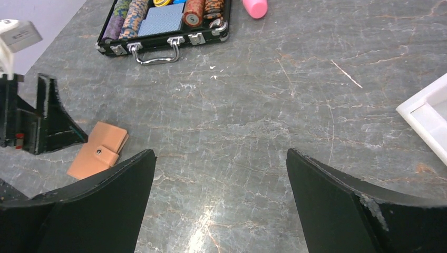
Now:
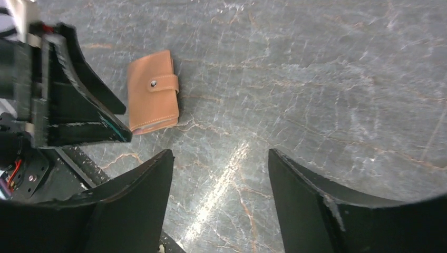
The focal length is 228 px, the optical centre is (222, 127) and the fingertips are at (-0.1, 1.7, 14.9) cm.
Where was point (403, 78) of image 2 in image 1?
[306, 127]
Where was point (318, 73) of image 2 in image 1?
[253, 128]
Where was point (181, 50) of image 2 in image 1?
[149, 120]
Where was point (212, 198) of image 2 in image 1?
[185, 237]
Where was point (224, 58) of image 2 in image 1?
[184, 123]
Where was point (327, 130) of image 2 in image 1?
[265, 168]
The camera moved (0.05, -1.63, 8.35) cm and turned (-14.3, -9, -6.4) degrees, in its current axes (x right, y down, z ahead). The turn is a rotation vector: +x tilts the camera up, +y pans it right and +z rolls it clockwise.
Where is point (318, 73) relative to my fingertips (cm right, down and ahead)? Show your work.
In image 1: (253, 128)
Lens distortion: small
With the camera's turn undone = (253, 128) rotated by (14.3, 9, 6.4) degrees = (295, 75)
Disparity in x = 295 - 318 = -23 px
Pixels from centre = 295 - 222 = 73 px
Depth = (focal length * move right - pixels from centre * move ahead) / disparity = (228 * 0.05 - 73 * 8.35) / (-23) = (11.4 - 609.55) / (-23) = -598.15 / (-23) = 26.0 cm
Right of the camera = (x - centre x) * depth / focal length = (318 - 222) * 26.0 / 228 = 10.9 cm
Down from the camera = (y - centre y) * depth / focal length = (73 - 127) * 26.0 / 228 = -6.2 cm
Offset = (right, down, depth) - fingertips = (10.9, -6.2, 26.0) - (-0.1, 1.7, 14.9) = (11.0, -7.9, 11.1) cm
Between the fingers? no
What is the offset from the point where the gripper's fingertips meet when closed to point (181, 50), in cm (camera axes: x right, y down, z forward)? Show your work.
In image 1: (149, 120)
Lens distortion: small
With the camera's turn undone = (149, 120) rotated by (14.3, 9, 6.4) degrees = (189, 56)
Disparity in x = 189 - 181 = 8 px, too small to triangulate
Depth by eye: about 33.2 cm
Right of the camera = (x - centre x) * depth / focal length = (181 - 222) * 33.2 / 228 = -6.0 cm
Down from the camera = (y - centre y) * depth / focal length = (50 - 127) * 33.2 / 228 = -11.2 cm
Offset = (right, down, depth) - fingertips = (-6.0, -11.2, 33.2) - (-0.1, 1.7, 14.9) = (-5.9, -12.9, 18.3) cm
Between the fingers? no
